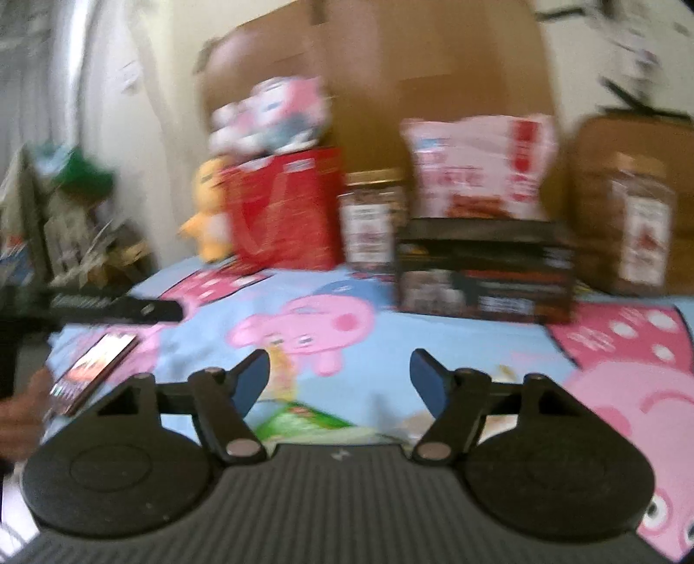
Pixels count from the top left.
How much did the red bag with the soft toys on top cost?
Can't tell from the photo
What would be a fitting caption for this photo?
Gripper over a cartoon-print tablecloth
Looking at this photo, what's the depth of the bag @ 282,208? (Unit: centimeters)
Around 50.6 cm.
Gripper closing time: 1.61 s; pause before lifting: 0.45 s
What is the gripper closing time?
1.61 s
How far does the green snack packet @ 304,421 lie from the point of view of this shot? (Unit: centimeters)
Around 19.7 cm.
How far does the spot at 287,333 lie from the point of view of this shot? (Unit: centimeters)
Around 33.7 cm.
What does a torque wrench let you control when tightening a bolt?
It lets you control how much turning force is applied to the bolt.
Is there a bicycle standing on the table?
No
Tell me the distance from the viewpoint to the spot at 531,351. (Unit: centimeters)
Around 23.7 cm.
